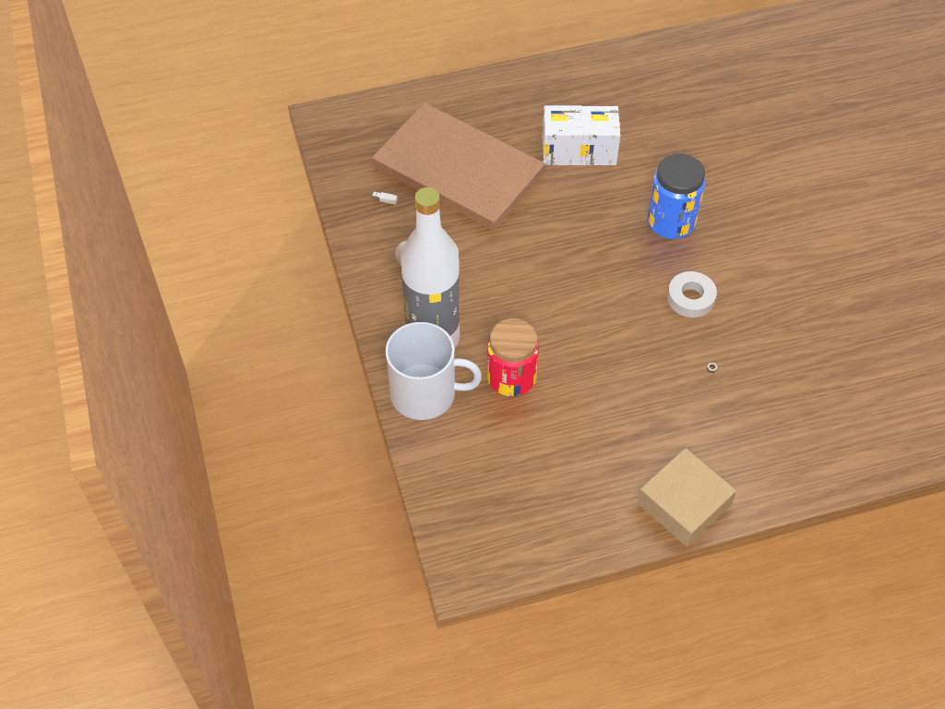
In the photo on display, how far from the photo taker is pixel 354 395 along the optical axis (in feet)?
8.55

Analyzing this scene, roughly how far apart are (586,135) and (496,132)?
0.541 feet

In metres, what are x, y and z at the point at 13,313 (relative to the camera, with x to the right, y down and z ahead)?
(-0.956, -0.086, 2.715)

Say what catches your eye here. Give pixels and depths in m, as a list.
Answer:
- plug (385, 198): 1.976 m
- box (459, 165): 2.000 m

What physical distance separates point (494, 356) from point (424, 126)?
1.597ft

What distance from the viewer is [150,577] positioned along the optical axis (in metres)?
1.29

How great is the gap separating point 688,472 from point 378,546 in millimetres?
891

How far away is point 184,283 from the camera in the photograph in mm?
2758

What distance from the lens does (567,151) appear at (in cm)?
200.2

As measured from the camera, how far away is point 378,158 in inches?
79.04

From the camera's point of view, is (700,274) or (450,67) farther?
(450,67)

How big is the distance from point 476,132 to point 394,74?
1.13 metres

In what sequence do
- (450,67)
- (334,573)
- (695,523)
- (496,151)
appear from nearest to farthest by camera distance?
(695,523) → (496,151) → (334,573) → (450,67)

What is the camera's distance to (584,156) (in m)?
2.01

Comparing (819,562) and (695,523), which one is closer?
(695,523)

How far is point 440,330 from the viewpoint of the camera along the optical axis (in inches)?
68.24

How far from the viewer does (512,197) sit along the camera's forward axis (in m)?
1.97

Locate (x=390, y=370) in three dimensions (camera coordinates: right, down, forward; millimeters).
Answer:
(-107, 21, 1709)
